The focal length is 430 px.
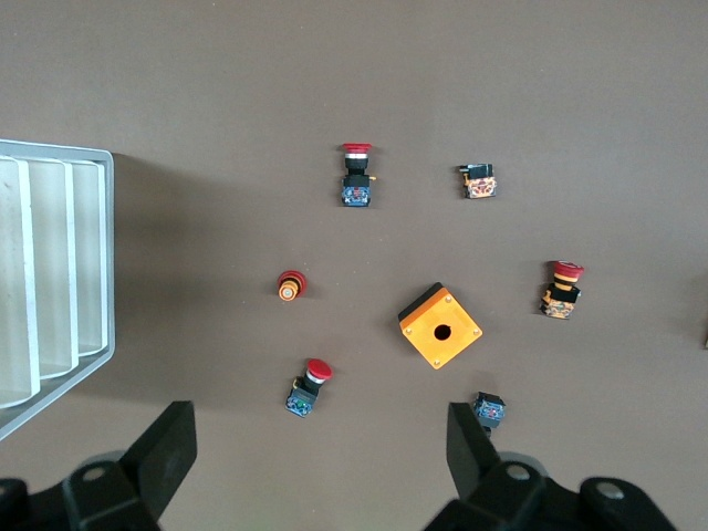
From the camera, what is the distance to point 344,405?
63.8 cm

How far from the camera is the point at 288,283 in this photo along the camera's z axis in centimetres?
56.1

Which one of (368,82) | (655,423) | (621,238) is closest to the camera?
(368,82)

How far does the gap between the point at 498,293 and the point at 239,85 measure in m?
0.443

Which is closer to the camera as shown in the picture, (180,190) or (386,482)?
(180,190)

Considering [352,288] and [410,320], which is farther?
[352,288]

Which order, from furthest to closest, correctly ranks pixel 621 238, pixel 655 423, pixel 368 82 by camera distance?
pixel 655 423 > pixel 621 238 > pixel 368 82

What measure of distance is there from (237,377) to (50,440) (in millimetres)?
309

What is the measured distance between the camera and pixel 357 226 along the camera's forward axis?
580 mm

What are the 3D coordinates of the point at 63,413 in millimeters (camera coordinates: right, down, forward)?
(-440, 214, 637)

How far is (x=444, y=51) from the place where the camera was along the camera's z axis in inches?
20.99

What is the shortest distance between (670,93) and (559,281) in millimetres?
277

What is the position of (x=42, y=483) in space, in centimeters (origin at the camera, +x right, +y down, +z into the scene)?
(-48.9, 33.2, 66.3)

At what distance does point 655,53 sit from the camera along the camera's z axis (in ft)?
1.757

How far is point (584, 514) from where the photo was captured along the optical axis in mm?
96

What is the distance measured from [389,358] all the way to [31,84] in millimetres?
591

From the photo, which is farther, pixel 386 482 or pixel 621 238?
pixel 386 482

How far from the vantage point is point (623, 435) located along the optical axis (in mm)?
655

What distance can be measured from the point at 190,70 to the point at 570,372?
0.668 m

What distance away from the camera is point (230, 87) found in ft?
1.772

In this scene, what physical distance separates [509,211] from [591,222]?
0.115m

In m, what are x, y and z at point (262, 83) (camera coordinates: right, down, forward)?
(-0.119, -0.236, 0.539)

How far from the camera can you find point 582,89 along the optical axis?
544 mm
